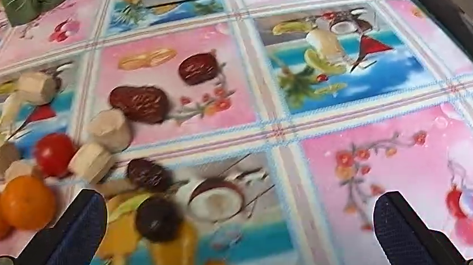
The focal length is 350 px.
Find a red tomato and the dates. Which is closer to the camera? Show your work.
Red tomato: at (54, 153), depth ≈ 20.0 cm
Dates: at (139, 103), depth ≈ 23.0 cm
Comparison: 20.0 < 23.0
Closer: red tomato
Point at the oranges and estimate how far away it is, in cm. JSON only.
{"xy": [16, 207], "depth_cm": 16.8}
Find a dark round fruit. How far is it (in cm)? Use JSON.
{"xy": [158, 220], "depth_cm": 17.2}
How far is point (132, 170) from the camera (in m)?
0.20
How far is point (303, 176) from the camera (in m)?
0.20
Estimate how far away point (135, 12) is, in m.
0.36
